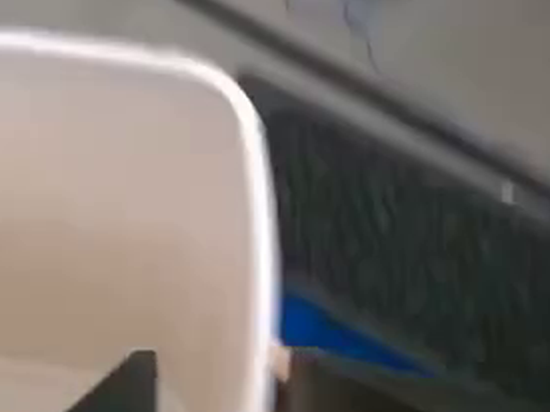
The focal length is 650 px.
Query: For this image, is pixel (419, 303) less than 0.5 meters away from the camera?
Result: No.
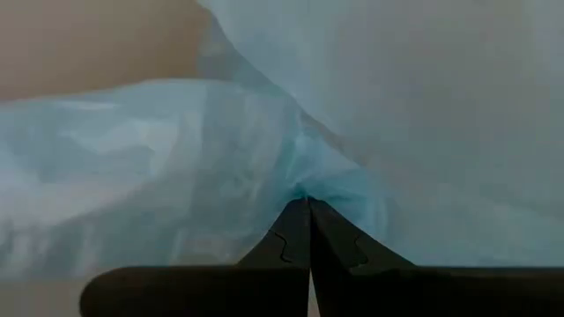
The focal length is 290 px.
Query: For this image, is pixel (323, 223) less than 0.1 meters away from the camera?
Result: Yes.
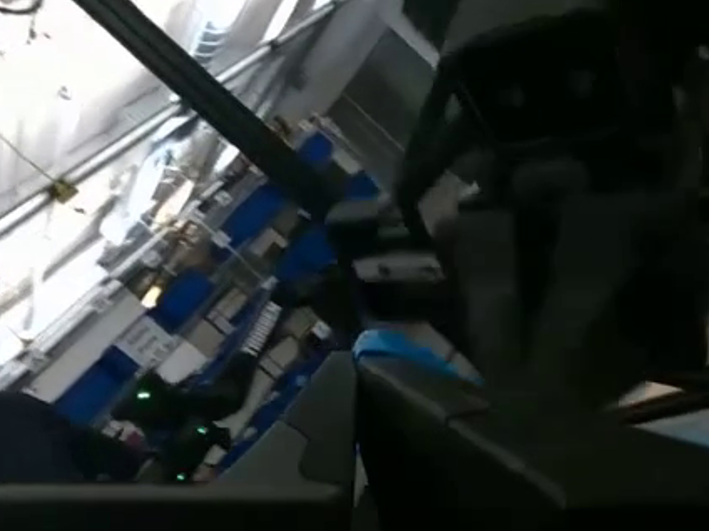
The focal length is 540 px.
Query: For this image, is pixel (576, 386) less than 0.3 meters away from the camera?
Result: Yes.
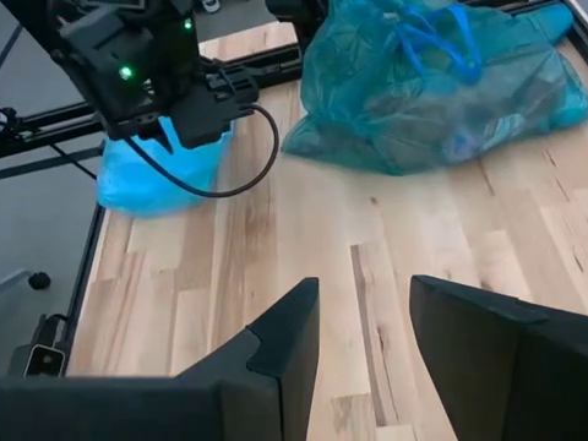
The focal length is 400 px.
Query: For this image, is pixel (272, 125) less than 1.3 meters away from the camera?
Result: Yes.
